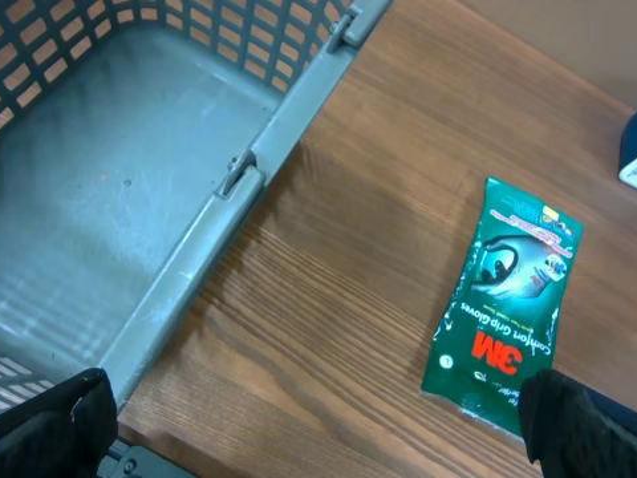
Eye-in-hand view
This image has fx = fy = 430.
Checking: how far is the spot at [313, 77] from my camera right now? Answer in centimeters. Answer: Approximately 21.2 centimeters.
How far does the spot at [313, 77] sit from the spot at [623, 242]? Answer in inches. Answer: Approximately 22.2 inches.
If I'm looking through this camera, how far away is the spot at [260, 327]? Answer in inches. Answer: Approximately 17.0 inches.
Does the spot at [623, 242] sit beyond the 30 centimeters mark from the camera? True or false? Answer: True.
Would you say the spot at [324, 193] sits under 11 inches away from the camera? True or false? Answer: False.
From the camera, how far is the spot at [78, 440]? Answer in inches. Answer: Approximately 3.3 inches.
